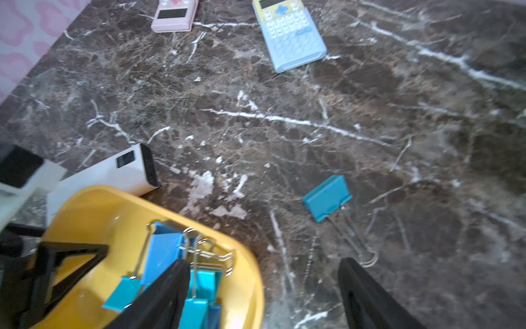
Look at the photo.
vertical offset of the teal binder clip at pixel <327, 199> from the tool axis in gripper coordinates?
4.2 centimetres down
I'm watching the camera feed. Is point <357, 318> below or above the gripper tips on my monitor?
below
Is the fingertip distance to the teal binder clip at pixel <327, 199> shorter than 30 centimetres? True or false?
true
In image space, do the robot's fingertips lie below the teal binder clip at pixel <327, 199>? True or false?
true
